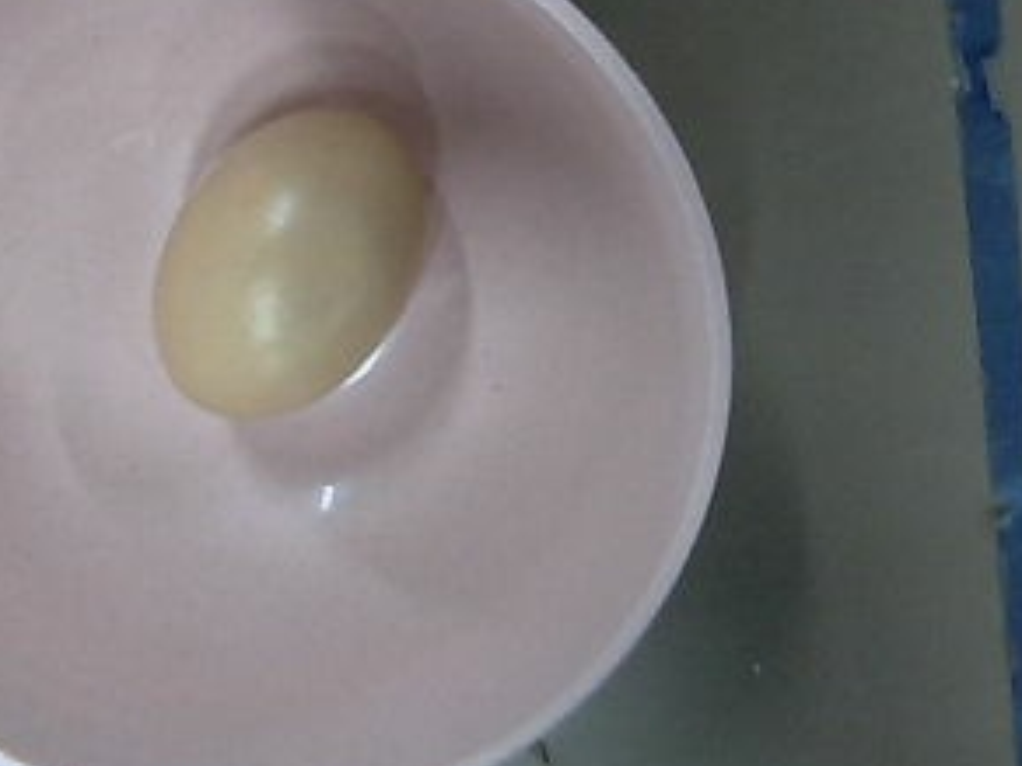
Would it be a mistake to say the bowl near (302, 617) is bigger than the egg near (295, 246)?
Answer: No
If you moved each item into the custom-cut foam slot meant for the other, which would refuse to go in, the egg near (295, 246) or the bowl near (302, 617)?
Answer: The bowl
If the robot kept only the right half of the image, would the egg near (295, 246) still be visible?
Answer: No
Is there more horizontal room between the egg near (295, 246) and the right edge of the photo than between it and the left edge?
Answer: Yes
